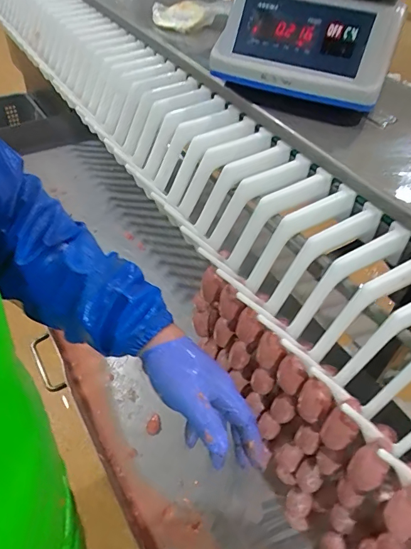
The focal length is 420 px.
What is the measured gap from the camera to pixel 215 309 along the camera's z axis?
57.4 centimetres

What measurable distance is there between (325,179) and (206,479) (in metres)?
0.470

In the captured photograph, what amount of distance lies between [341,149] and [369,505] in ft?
1.304

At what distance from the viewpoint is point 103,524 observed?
1135 mm

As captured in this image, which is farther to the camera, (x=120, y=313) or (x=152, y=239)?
(x=152, y=239)

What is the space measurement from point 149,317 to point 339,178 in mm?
270

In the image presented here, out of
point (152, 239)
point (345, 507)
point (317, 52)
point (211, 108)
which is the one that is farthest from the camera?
point (152, 239)

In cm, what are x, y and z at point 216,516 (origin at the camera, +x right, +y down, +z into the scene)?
(1.6, 34.8, 60.9)

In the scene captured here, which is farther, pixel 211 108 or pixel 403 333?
pixel 211 108

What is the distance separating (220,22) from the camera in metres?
0.836

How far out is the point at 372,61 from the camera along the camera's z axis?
2.089ft

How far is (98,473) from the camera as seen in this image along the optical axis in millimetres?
1206

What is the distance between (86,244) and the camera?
17.23 inches

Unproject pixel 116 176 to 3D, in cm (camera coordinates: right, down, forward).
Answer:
(-24.7, -27.0, 115.6)

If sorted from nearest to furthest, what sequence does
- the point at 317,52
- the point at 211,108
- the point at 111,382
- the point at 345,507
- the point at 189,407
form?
1. the point at 189,407
2. the point at 345,507
3. the point at 317,52
4. the point at 211,108
5. the point at 111,382

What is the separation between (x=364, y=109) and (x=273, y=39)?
14.8 centimetres

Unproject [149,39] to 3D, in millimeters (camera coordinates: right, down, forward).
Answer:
(-104, -429, 762)

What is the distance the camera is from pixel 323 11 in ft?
1.685

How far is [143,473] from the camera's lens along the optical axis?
64.5 cm

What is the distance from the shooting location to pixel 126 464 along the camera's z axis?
2.127ft

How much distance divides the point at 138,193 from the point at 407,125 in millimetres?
691

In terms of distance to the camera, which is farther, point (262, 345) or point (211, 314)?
point (211, 314)

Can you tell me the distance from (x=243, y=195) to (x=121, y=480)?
456 mm
